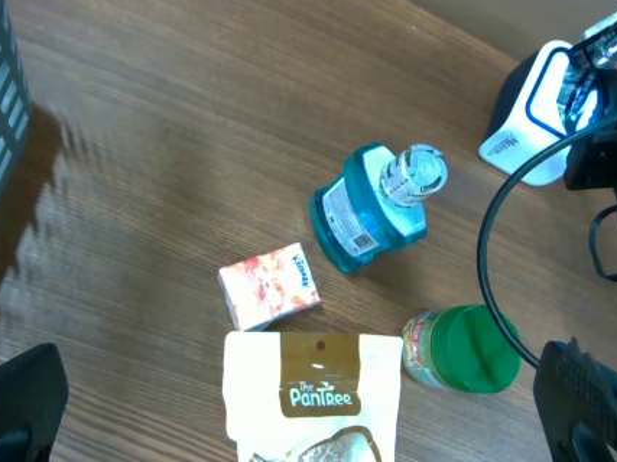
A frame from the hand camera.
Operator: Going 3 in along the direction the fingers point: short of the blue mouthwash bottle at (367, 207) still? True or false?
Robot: true
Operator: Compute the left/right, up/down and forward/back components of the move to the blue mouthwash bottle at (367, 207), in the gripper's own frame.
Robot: right 44 mm; down 71 mm; forward 215 mm
